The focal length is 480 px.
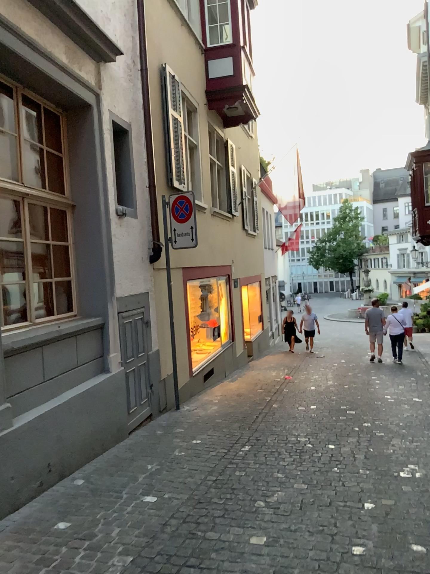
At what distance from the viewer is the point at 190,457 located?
15.3 ft

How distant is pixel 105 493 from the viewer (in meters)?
3.81

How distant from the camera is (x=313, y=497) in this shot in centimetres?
361

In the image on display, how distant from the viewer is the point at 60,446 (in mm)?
4102

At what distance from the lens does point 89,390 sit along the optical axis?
4672mm

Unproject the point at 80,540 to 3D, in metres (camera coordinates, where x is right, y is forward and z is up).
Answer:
(-0.85, 3.06, -1.66)

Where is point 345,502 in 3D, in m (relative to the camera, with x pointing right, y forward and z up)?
(0.96, 3.52, -1.63)

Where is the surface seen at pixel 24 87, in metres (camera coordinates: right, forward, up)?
(-1.81, 4.57, 1.84)

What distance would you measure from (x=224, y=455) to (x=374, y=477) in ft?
4.66

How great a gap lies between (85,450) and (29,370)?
1.13 metres

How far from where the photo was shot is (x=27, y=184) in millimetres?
4684

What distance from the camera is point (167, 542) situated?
3023mm

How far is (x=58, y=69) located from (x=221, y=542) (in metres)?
4.14

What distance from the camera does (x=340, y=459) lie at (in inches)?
175

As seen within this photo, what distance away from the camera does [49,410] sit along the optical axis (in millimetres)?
3973
